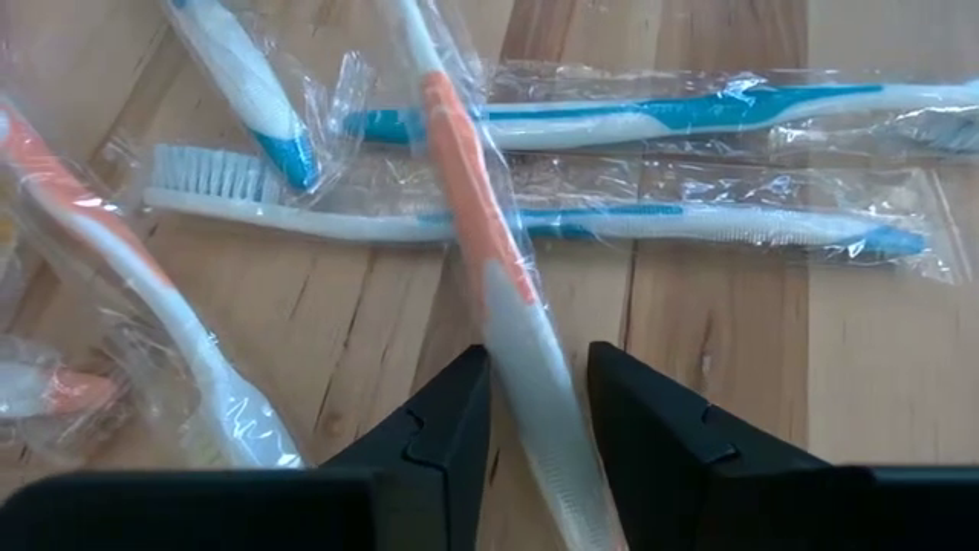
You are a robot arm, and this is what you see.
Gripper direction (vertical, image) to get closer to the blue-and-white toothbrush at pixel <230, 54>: up.
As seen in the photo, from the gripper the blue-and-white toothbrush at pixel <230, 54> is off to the left.
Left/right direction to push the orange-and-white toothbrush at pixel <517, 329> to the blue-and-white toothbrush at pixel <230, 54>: left.
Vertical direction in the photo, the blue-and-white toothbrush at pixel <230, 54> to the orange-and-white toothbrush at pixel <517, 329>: down.
